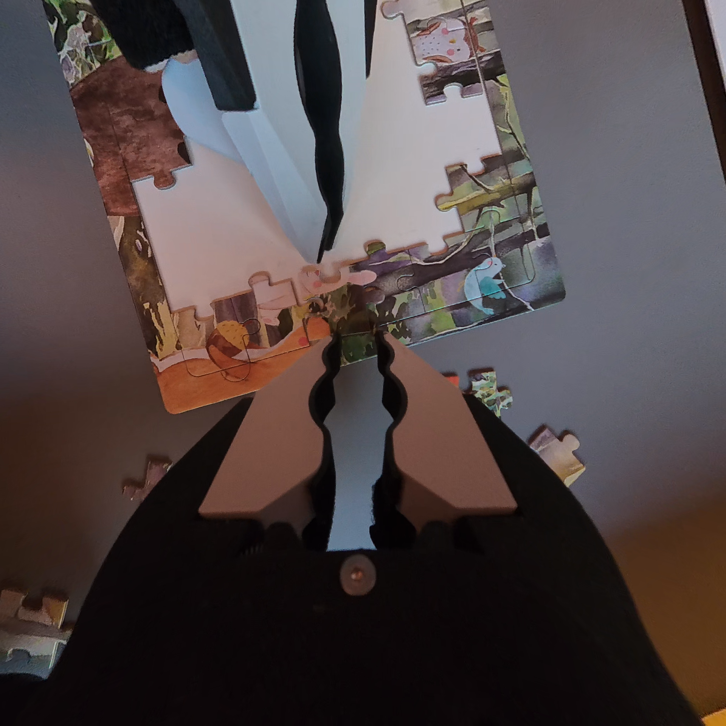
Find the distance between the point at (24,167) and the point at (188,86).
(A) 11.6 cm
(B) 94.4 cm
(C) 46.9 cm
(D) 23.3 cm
A
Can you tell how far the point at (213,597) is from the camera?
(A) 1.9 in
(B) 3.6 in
A
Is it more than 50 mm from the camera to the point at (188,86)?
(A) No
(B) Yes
B
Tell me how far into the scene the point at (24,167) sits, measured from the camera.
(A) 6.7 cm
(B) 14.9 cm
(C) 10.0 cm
B
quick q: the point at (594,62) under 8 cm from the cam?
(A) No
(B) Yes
A
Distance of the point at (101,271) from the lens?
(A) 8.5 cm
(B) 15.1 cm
B
